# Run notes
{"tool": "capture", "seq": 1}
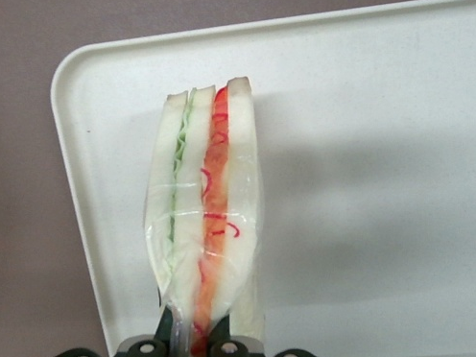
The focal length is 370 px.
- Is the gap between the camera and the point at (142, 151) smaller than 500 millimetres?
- Yes.
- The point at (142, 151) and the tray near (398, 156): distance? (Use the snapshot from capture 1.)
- 171 millimetres.
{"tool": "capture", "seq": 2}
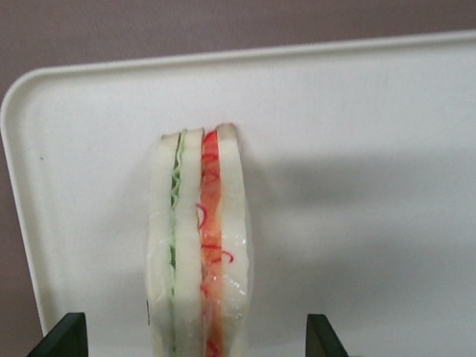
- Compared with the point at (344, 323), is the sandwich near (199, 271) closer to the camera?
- Yes.
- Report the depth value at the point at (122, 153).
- 233 millimetres.
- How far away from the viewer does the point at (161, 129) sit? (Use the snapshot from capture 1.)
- 182 millimetres.
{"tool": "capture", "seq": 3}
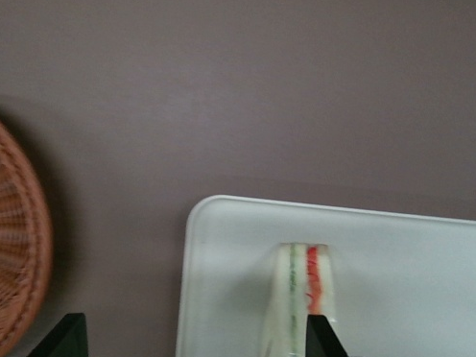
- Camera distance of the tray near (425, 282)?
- 376 millimetres.
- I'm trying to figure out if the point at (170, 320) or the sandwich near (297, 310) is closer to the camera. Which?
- The sandwich near (297, 310).
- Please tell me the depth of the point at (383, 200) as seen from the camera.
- 373 millimetres.
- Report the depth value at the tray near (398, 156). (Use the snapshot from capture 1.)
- 249 millimetres.
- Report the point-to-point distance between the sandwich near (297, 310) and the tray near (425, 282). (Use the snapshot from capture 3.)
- 149 millimetres.
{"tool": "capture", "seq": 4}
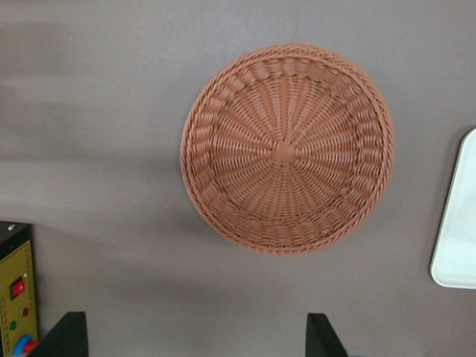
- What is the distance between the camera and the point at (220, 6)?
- 526 millimetres.
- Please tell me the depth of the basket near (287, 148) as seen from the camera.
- 552 millimetres.
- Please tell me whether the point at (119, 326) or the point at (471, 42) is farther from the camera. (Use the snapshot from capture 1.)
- The point at (119, 326).
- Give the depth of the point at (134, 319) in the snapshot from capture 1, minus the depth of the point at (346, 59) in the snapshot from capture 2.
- 59 millimetres.
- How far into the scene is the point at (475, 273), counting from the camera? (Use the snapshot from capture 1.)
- 265 millimetres.
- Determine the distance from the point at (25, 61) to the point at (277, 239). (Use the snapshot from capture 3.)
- 307 millimetres.
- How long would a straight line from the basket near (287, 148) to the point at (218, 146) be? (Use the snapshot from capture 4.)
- 102 millimetres.
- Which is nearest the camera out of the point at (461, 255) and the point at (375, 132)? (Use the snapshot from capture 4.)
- The point at (375, 132).
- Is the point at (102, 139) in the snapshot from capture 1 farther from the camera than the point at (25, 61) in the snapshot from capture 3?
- No.
